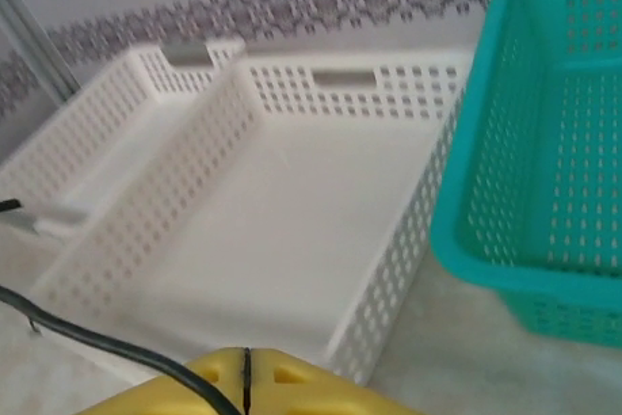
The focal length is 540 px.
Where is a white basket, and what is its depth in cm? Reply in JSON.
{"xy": [67, 172], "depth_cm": 66.1}
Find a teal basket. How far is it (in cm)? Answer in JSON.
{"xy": [558, 216], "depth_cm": 37.7}
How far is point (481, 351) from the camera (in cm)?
33.3
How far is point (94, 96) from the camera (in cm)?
68.5
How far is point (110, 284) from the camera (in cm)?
46.8
